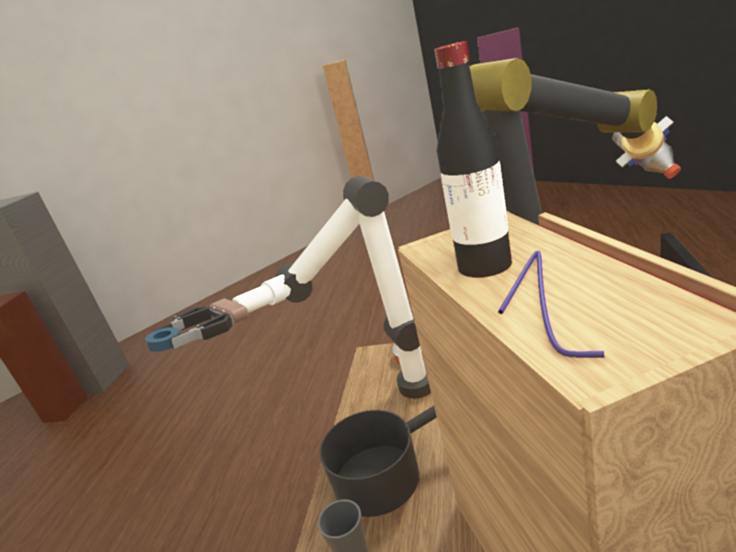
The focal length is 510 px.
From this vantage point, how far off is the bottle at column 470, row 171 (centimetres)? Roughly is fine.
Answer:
50
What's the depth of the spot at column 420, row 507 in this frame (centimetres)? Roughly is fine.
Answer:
89
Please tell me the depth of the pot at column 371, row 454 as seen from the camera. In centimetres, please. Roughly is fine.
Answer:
102
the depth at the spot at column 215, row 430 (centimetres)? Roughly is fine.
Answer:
248
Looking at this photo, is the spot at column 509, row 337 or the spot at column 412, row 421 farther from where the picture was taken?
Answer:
spot at column 412, row 421
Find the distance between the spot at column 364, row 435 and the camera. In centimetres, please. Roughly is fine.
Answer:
103
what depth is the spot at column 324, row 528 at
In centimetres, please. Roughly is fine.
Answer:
80
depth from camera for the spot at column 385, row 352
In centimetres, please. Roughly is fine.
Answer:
134
